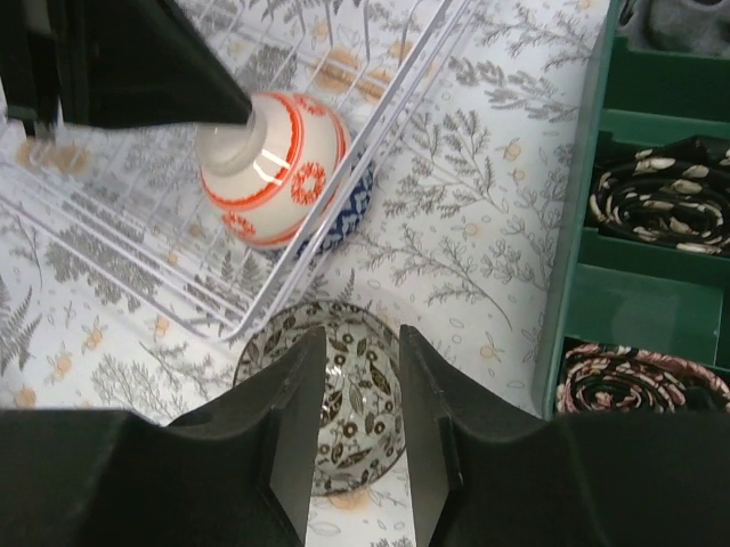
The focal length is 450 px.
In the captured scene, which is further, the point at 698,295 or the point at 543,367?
the point at 698,295

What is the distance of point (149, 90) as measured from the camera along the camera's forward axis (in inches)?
8.12

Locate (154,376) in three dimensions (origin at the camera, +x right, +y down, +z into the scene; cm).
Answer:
(-16.8, 7.8, 35.4)

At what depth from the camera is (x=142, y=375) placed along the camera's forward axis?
0.36 meters

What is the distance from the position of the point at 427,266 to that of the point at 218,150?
0.16 metres

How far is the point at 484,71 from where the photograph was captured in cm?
35.1

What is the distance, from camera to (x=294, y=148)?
0.886 feet

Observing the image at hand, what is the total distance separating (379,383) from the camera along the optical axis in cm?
31.1

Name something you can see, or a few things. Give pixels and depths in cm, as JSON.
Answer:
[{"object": "blue-and-white bowl", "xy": [345, 210], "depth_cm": 29.9}, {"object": "dark grey patterned bowl", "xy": [339, 423], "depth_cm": 31.5}]

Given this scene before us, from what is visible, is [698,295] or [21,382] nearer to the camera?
[698,295]

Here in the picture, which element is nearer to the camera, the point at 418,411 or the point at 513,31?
the point at 418,411

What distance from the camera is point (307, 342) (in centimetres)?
12.5

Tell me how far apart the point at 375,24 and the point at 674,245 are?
28.5 cm

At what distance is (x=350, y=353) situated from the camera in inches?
12.60

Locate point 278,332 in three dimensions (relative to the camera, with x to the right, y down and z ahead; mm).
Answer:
(-56, 35, 293)

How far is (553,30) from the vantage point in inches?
13.69

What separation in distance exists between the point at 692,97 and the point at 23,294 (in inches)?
21.27

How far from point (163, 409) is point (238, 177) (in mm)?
199
